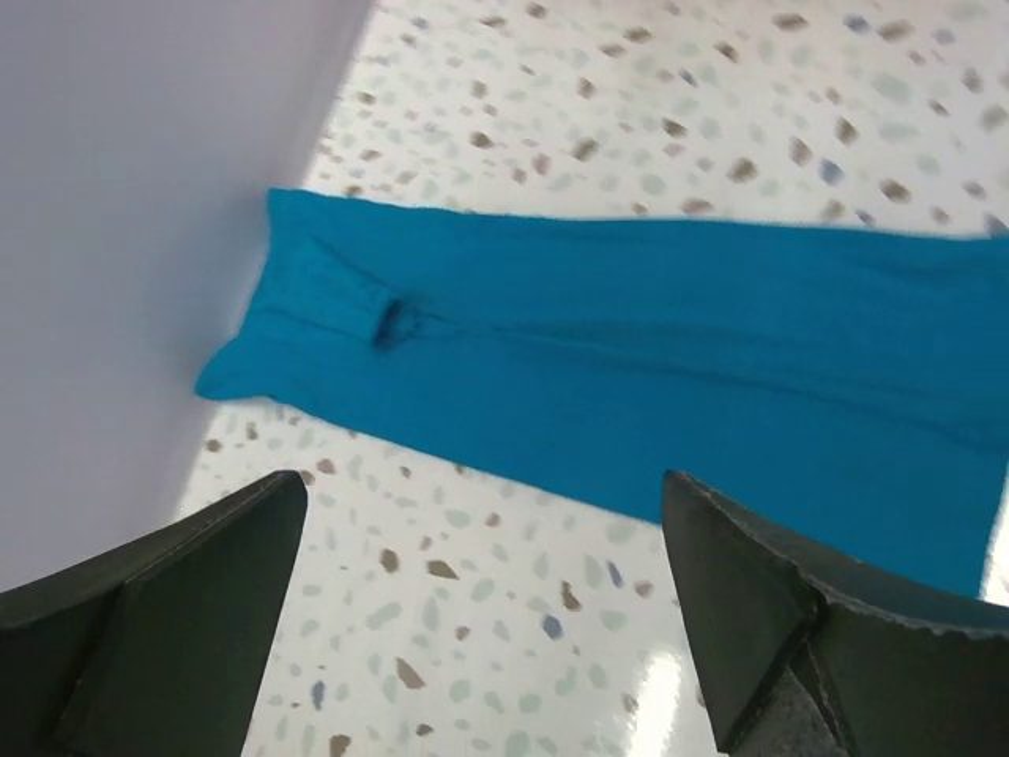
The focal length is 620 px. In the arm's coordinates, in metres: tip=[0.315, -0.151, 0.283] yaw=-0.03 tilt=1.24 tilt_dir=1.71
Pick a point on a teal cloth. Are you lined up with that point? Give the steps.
Teal cloth: pixel (817, 371)
Going straight down, the gripper lands at: (684, 562)
Gap right in the picture: about 0.091 m
Gap up in the picture: about 0.110 m
Picture right, in the arm's axes = (cos(yaw), sin(yaw)) = (cos(-0.03), sin(-0.03)) = (1.000, -0.030)
Picture up, in the arm's axes = (-sin(yaw), cos(yaw)) = (0.030, 1.000)
Move = gap right * picture right + gap up * picture up = 0.091 * (1.000, -0.030) + 0.110 * (0.030, 1.000) = (0.094, 0.107) m
Goal = tip + move = (0.315, -0.151) + (0.094, 0.107) = (0.409, -0.044) m
Length of the move = sqrt(0.094^2 + 0.107^2) = 0.142 m
Lined up (within 0.02 m)? 0.142 >= 0.02, so no
